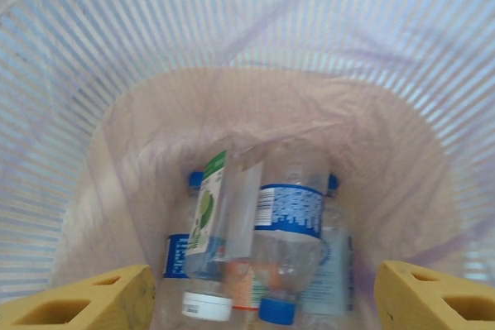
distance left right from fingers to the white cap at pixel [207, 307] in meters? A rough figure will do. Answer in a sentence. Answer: The side offset from the fingertips to the white cap at pixel [207, 307] works out to 0.04 m left.
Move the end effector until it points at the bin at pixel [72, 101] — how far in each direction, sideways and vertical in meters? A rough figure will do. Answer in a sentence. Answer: Lining the jaws up with the bin at pixel [72, 101] requires a translation of 0.11 m left and 0.02 m up.
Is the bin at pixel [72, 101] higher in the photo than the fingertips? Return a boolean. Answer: True.
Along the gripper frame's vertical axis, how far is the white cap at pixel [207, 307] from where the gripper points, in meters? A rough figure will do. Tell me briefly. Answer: Shift 0.14 m down.
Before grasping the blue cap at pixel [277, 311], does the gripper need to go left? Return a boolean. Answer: false
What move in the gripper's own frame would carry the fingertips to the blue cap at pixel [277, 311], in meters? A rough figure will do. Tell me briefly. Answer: Go 0.01 m right, 0.15 m down and 0.12 m forward.
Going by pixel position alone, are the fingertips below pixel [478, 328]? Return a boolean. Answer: False.
